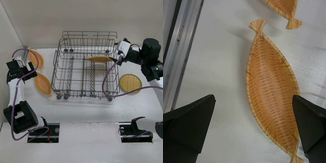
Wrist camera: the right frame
the leaf plate @ [271, 88] horizontal side vs hand = right
L/R offset from the fingertips to the metal rail @ [176, 54] (inches; count left as positive) = 7.1
the metal rail @ [176, 54] forward offset from the gripper tips along the gripper's axis (inches) = 6.1
the leaf plate @ [271, 88] offset from fingertips along pointing direction (inches) = 3.6
